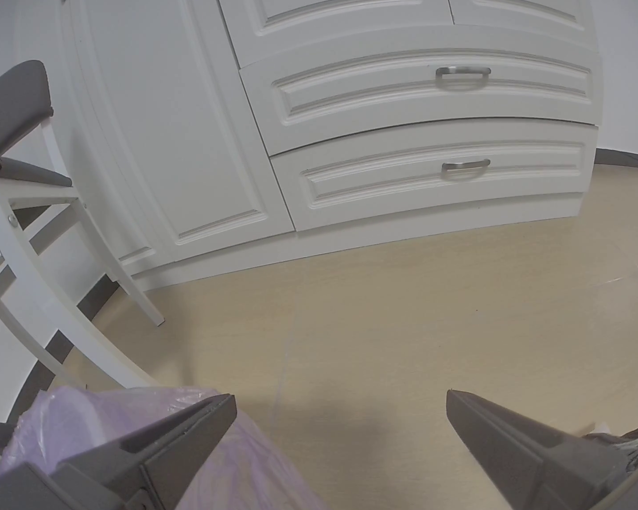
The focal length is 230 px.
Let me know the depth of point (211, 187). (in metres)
approximately 0.510 m

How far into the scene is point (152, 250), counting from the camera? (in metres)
approximately 0.629 m

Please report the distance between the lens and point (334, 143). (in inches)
approximately 17.2 in

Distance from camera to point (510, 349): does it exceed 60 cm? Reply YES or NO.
NO

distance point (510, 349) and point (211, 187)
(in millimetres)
approximately 657 mm

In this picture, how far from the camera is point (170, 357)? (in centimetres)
approximately 43.8 cm

